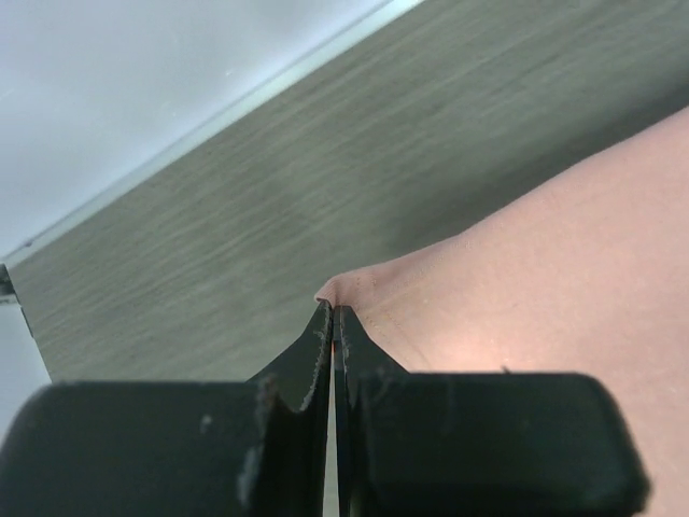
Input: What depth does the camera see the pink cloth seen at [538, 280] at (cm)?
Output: ~19.6 cm
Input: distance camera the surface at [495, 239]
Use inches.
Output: ~7.8 in
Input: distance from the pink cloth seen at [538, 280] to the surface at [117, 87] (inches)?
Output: ~8.8 in
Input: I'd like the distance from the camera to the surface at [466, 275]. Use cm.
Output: ~20.0 cm
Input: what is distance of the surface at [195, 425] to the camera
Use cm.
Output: ~3.2 cm
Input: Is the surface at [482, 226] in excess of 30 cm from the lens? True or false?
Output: false
